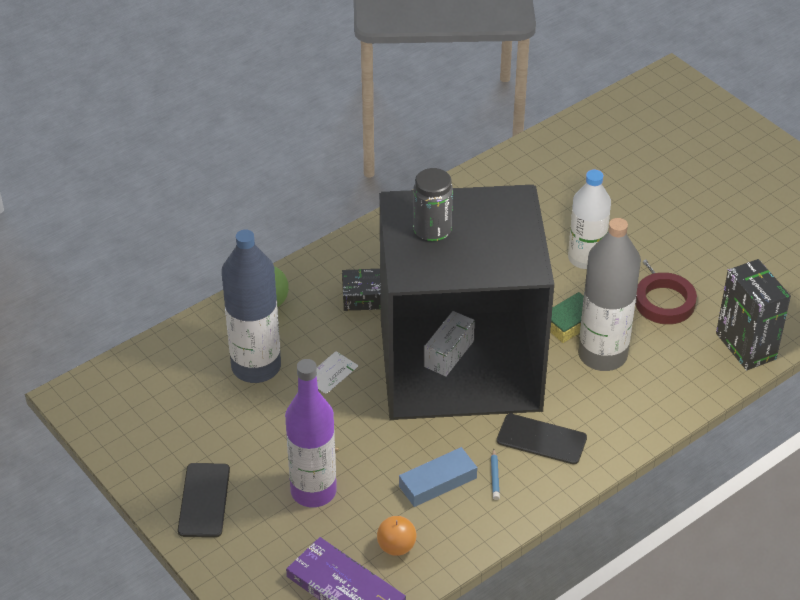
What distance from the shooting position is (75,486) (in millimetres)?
3836

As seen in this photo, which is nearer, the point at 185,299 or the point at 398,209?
the point at 398,209

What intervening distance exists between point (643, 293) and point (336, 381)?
1.912 ft

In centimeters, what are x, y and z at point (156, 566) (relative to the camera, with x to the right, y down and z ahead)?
(-51.1, 55.9, 368.8)

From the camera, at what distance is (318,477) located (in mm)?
2811

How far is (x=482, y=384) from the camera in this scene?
119.77 inches

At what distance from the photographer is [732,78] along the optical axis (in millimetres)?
4827

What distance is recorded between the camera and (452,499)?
2.88 m

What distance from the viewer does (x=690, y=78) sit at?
364.3cm

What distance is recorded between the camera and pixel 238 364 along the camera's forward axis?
303.3 cm

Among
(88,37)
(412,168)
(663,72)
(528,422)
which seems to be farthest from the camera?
(88,37)

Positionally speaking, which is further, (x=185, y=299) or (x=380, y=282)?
(x=185, y=299)

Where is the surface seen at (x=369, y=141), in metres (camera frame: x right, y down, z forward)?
(-0.077, -0.402, 4.456)

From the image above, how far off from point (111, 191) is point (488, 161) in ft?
4.55

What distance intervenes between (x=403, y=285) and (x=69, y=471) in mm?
1365

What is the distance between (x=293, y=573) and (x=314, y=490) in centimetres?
15.1

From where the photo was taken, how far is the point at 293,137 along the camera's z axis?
465.4 cm
